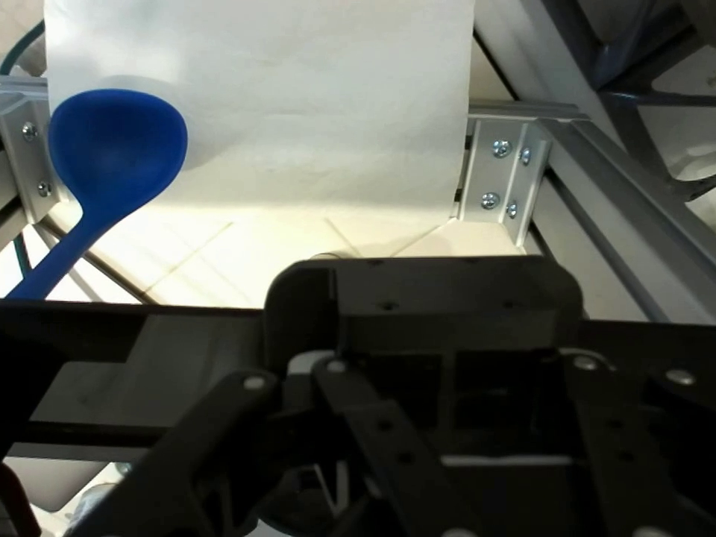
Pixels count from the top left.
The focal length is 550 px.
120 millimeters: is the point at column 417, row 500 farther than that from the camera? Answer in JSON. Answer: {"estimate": false}
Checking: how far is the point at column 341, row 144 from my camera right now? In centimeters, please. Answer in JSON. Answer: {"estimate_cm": 37.2}
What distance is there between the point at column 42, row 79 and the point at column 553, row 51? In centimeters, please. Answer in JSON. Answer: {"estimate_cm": 36.3}
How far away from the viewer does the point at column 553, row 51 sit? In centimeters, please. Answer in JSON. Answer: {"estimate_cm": 39.6}
